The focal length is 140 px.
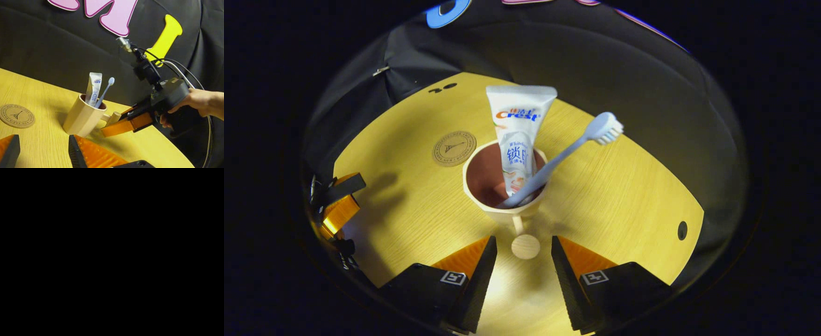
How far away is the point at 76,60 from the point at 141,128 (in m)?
0.380

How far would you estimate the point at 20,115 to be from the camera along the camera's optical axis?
0.838ft

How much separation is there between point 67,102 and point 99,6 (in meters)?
0.413

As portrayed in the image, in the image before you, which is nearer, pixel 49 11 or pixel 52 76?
pixel 49 11

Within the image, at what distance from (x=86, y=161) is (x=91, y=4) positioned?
1.646 feet

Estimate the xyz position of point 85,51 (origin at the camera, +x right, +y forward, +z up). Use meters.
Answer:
(-0.099, 0.513, 0.140)

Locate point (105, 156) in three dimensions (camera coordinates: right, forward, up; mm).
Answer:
(2, 112, -73)

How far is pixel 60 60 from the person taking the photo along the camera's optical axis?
1.614 ft

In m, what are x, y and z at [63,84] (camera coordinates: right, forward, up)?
(-0.205, 0.566, -0.004)

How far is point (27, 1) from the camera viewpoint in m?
0.309

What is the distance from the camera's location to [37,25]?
0.373 m

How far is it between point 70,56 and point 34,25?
0.191m

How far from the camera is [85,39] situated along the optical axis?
48.3 cm

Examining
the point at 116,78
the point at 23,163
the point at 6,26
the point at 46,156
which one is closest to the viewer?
the point at 23,163

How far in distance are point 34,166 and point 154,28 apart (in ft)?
2.347

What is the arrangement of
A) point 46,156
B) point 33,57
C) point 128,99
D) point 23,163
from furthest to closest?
point 128,99 > point 33,57 > point 46,156 > point 23,163

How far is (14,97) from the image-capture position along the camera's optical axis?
30.5 centimetres

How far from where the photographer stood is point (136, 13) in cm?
52.7

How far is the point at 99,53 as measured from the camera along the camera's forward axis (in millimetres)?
545

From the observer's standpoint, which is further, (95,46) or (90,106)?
(95,46)

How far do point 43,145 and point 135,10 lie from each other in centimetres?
61.8

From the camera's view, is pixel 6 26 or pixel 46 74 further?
pixel 46 74

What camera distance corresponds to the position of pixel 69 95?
541mm
